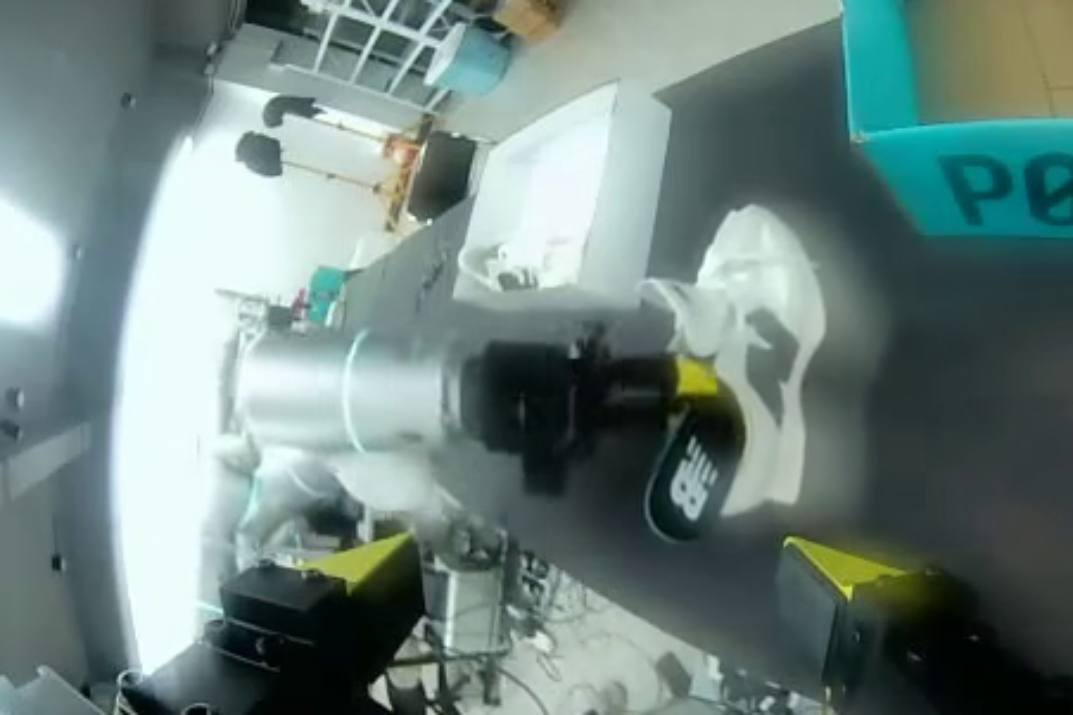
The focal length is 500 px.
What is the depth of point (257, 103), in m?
3.482
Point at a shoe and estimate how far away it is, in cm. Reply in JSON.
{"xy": [751, 317], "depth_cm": 41.5}
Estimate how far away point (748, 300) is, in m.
0.416
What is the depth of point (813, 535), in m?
0.397
